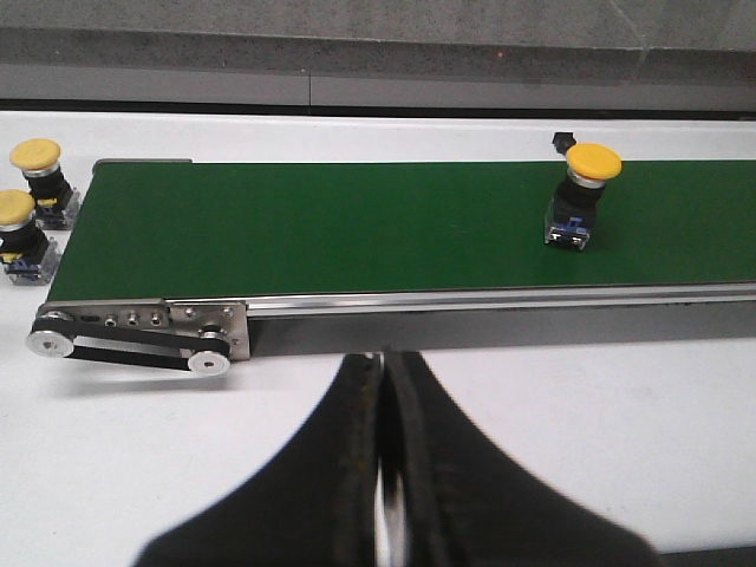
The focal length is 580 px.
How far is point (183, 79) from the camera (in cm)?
63.6
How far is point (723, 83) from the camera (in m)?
0.68
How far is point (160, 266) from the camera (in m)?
0.41
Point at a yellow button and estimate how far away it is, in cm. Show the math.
Location: (592, 160)
Edge pixels: (565, 156), (621, 166)
Size in pixels = √((621 − 565)² + (166 − 156)²) = 57 px
Actual size ≈ 3.9 cm
Distance from the camera = focal length × actual size / size in pixels = 580 × 3.9 / 57 = 39.7 cm
